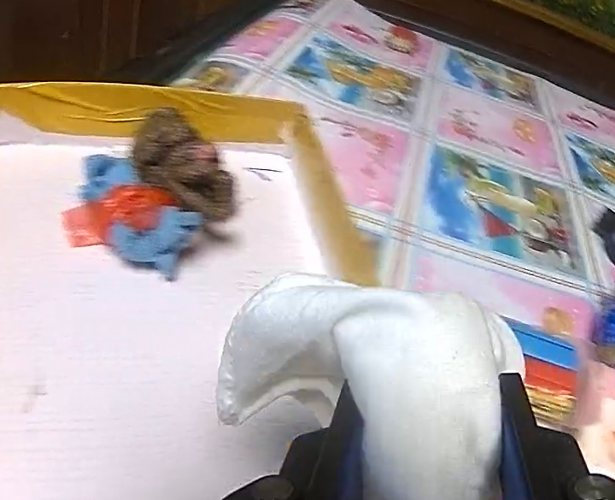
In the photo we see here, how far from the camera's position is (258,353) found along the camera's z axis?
124 millimetres

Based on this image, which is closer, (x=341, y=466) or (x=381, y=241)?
(x=341, y=466)

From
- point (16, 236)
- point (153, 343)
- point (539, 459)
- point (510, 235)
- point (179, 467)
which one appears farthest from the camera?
point (510, 235)

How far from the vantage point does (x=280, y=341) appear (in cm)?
12.1

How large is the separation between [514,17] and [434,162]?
1.016 meters

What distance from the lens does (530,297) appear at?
31.8 cm

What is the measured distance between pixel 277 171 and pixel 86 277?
0.497 feet

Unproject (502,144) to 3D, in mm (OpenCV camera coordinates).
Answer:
(186, -104, 476)

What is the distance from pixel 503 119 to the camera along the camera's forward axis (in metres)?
0.522

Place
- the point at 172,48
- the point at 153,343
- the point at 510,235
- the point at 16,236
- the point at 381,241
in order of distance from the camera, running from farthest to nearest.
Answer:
the point at 172,48 → the point at 510,235 → the point at 381,241 → the point at 16,236 → the point at 153,343

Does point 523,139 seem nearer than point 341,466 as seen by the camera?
No

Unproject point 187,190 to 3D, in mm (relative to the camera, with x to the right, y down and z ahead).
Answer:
(-63, -30, 268)

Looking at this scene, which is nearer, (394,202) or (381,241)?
(381,241)

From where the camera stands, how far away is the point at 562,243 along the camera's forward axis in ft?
1.219

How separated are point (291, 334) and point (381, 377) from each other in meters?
0.028

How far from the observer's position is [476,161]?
0.434 meters

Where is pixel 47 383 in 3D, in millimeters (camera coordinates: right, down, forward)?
(-117, 56, 206)

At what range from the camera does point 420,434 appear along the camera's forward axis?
0.092 metres

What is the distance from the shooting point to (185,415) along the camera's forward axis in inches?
8.38

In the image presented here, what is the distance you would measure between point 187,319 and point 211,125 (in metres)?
0.147

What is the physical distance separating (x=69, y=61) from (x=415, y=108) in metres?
1.325

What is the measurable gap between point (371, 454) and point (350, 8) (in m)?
0.667

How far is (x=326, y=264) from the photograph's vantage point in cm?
29.2
